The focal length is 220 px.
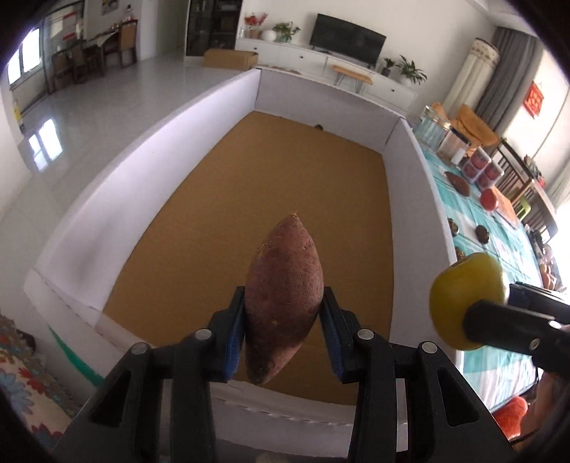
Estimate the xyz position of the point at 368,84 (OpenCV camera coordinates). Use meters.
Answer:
(1.029, -1.810, 2.021)

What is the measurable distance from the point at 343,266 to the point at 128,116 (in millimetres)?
2033

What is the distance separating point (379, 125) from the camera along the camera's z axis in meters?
0.350

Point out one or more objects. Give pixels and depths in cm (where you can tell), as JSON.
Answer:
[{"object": "tomato", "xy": [489, 199]}, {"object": "box", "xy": [413, 199], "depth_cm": 23.4}, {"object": "sweet potato", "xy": [284, 303], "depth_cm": 9.4}]

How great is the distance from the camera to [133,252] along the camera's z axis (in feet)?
0.611

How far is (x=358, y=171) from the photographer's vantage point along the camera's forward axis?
336 mm

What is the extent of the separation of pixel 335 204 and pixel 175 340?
24.0 cm

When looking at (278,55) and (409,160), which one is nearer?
(409,160)

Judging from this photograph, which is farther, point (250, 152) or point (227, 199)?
point (250, 152)

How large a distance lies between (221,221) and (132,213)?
0.096 meters

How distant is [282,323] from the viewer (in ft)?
0.301

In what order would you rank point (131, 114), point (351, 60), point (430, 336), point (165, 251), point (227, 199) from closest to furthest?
point (430, 336) < point (165, 251) < point (227, 199) < point (131, 114) < point (351, 60)

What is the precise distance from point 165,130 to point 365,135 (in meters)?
0.356

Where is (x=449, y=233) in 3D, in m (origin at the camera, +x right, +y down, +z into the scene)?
(0.157, -0.003, 0.164)

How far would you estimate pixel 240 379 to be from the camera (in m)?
0.148

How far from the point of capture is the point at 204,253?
0.674ft

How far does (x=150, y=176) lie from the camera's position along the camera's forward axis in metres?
0.178

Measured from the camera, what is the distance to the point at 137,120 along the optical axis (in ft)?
4.225
